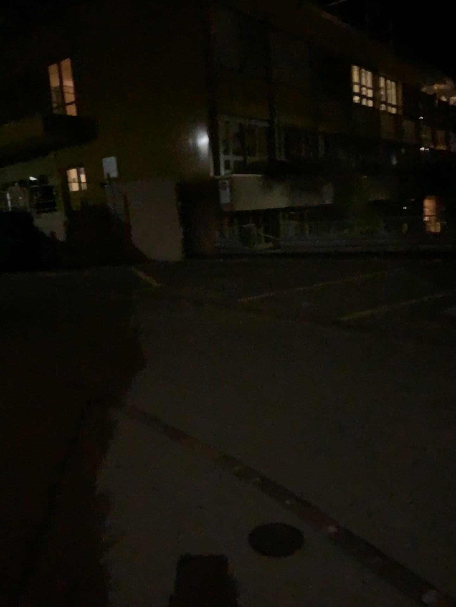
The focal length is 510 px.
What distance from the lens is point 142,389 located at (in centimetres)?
473

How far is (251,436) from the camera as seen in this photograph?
3600 mm

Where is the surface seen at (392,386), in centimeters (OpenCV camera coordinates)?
(144, 78, 442)

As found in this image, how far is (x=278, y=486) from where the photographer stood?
2916 millimetres

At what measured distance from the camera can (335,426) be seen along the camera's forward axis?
144 inches

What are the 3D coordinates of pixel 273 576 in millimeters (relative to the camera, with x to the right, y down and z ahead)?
(201, 1217, 2205)

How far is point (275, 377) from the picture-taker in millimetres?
4844

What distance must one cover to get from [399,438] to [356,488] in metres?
0.75

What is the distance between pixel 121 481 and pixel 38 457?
29.2 inches

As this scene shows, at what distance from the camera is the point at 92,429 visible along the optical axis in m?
3.88

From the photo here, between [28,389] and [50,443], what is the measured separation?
1.33 meters

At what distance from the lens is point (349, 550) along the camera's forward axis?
7.66 feet

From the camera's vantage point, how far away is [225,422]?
12.7 feet

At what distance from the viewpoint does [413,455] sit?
3.19 metres

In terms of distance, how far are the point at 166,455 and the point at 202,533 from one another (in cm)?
93

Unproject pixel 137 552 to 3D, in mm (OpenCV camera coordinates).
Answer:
(-419, 1202, 2379)
